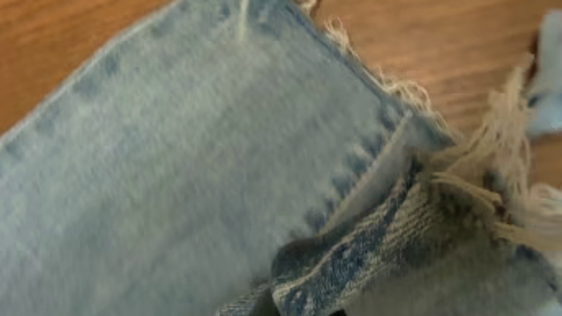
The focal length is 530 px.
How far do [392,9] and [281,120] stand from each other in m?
0.062

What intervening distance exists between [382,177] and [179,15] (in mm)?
108

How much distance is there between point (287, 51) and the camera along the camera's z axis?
21.0 cm

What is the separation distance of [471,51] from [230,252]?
0.397ft

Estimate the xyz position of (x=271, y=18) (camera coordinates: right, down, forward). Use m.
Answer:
(-0.004, -0.056, 0.212)

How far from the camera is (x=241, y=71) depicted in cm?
21.4

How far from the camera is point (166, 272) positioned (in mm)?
219

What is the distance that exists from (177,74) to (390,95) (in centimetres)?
8.8

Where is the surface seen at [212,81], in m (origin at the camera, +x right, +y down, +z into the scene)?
(-0.028, -0.032, 0.217)

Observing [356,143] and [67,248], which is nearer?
[356,143]

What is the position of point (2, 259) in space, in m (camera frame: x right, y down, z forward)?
(-0.121, 0.044, 0.237)

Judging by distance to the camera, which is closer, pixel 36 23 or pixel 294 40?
pixel 294 40

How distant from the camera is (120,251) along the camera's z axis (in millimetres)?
224

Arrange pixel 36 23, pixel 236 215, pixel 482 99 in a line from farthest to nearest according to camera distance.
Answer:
1. pixel 36 23
2. pixel 236 215
3. pixel 482 99

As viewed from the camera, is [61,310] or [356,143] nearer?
[356,143]

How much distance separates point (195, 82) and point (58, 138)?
6.8cm

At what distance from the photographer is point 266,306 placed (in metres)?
0.085

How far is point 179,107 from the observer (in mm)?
221

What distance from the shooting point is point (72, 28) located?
237 mm

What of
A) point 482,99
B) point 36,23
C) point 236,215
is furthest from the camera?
point 36,23

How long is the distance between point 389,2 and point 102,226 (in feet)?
0.490

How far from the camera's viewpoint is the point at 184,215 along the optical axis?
0.718ft

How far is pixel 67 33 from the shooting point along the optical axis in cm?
23.8
